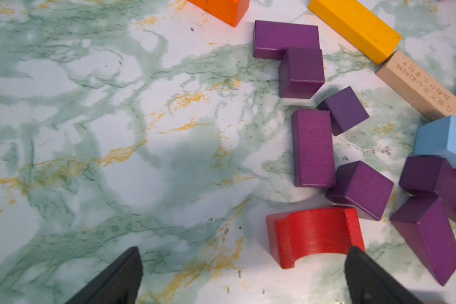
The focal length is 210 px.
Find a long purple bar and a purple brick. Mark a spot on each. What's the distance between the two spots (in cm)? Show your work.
Long purple bar: at (276, 35), depth ≈ 18.8 cm
Purple brick: at (421, 222), depth ≈ 14.9 cm
Gap across the image ≈ 17.3 cm
Depth gap = 18.8 - 14.9 = 3.9 cm
Distance = sqrt(gap across the image^2 + depth gap^2) = sqrt(17.3^2 + 3.9^2) = 17.7 cm
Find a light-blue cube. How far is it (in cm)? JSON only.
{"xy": [448, 138], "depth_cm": 16.4}
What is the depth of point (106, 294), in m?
0.073
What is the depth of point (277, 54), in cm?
19.1
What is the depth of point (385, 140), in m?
0.191
